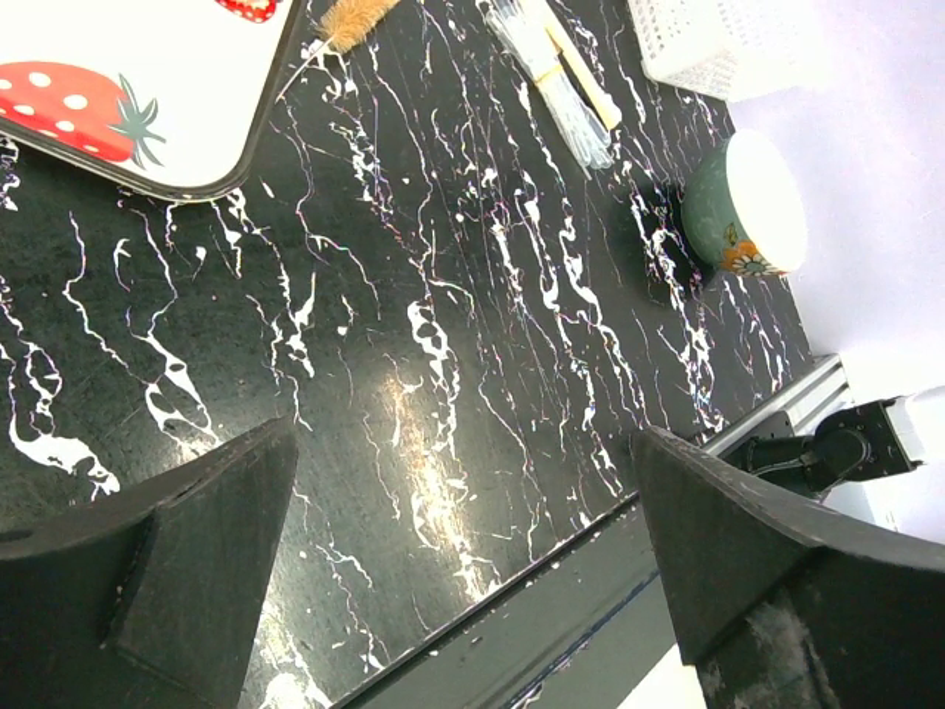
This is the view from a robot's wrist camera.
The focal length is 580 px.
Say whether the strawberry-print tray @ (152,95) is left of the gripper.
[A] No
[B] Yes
B
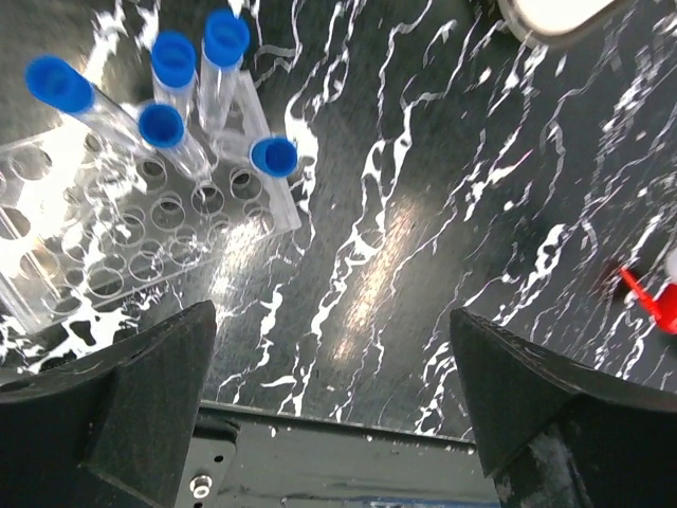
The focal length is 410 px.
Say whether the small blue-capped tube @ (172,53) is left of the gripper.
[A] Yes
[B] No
A
